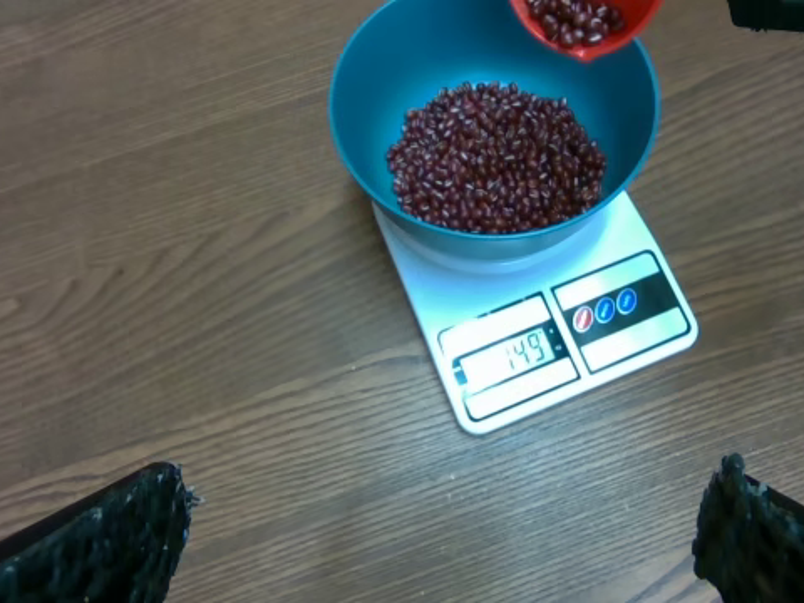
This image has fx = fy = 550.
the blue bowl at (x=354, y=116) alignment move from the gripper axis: Left by 5.4 cm / up by 3.3 cm
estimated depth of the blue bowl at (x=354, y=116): 29.8 cm
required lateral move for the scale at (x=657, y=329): Right
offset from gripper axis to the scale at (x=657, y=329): Right by 12.0 cm / down by 8.2 cm
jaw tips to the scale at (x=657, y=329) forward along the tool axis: 21.0 cm
